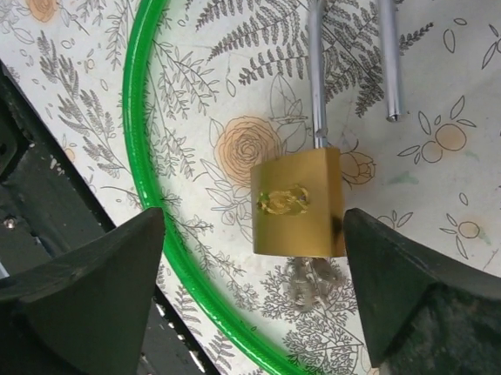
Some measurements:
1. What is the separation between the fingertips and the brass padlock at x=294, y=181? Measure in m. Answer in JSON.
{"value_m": 0.024}
